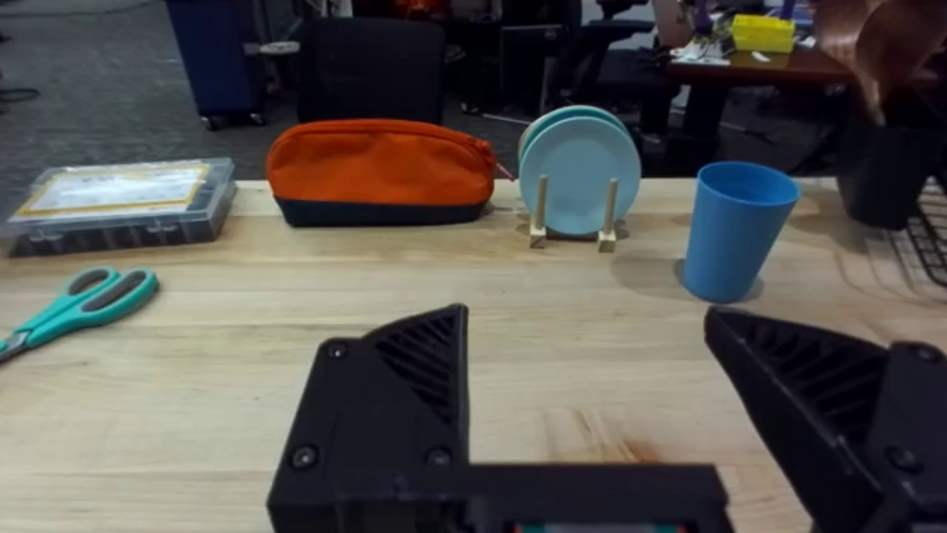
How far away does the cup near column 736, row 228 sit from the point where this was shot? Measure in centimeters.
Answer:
about 42.0 cm
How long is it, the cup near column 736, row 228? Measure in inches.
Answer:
about 4.8 in
